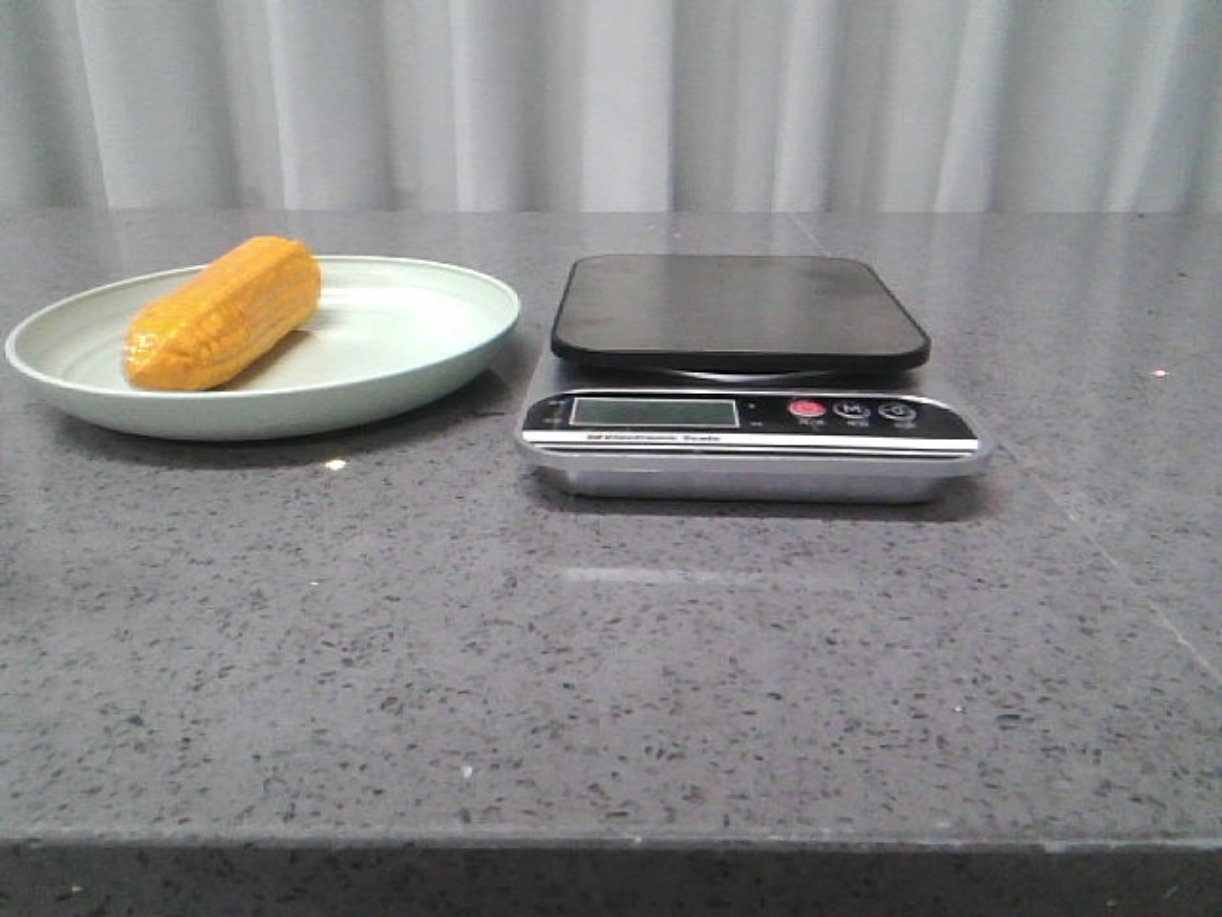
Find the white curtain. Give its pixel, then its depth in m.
(109, 107), 0.737 m
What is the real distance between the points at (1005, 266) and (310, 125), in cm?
61.2
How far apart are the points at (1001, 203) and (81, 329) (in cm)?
73.0
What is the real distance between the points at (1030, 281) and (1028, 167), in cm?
10.0
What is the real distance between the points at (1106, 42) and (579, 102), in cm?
43.0
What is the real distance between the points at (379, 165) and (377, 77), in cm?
7.1
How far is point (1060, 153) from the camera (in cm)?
80.5
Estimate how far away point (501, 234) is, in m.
0.78
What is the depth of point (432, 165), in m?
0.81
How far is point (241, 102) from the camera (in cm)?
81.6
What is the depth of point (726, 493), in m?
0.29
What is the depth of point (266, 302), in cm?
39.6
